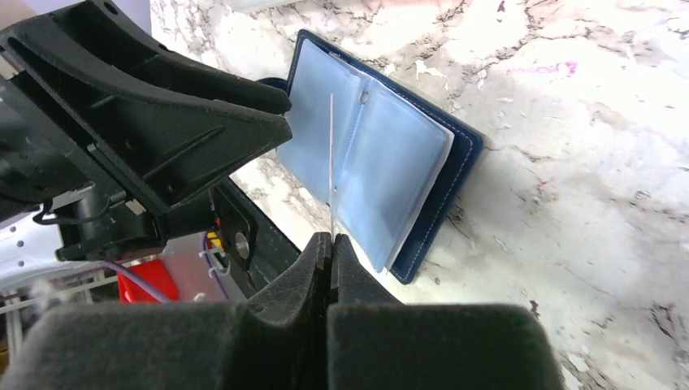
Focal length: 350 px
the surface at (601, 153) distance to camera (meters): 0.13
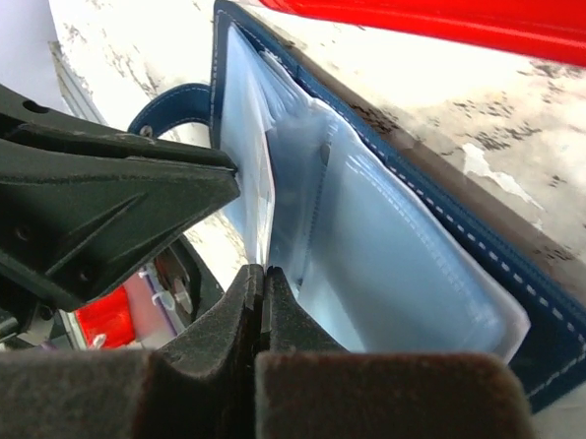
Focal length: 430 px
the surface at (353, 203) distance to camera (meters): 0.13
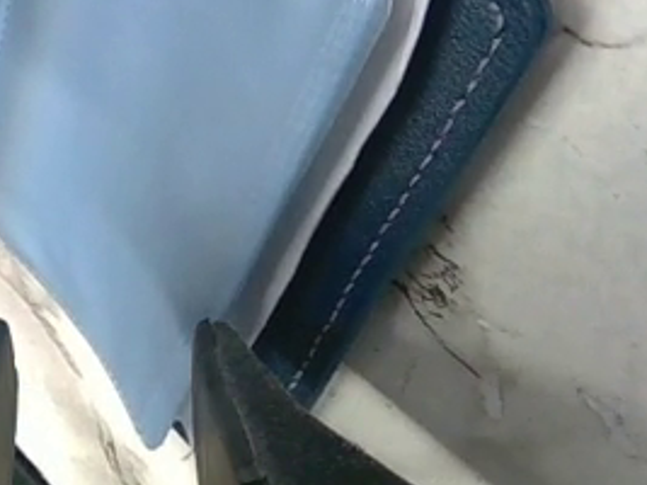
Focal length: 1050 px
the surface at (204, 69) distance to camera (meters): 0.14
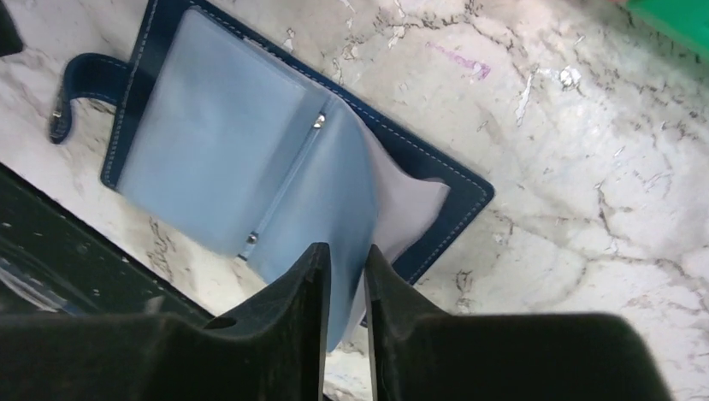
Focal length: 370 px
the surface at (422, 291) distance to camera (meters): 0.19
